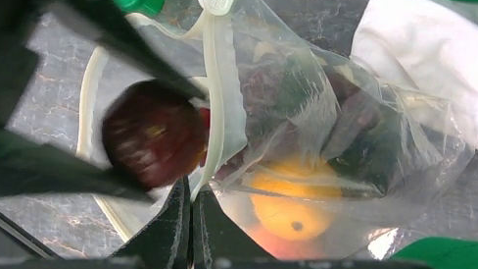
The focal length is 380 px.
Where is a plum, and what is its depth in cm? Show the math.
Position in the image: (155, 134)
Opposite edges: (110, 106), (197, 164)
Size in the image = sqrt((197 - 110)^2 + (164 - 106)^2) = 105 px
True size ≈ 5.0 cm
Distance = focal length * true size / size in the image = 380 * 5.0 / 105 = 18.1 cm
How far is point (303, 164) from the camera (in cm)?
26.5
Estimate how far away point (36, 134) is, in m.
0.47
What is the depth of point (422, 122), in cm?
29.8
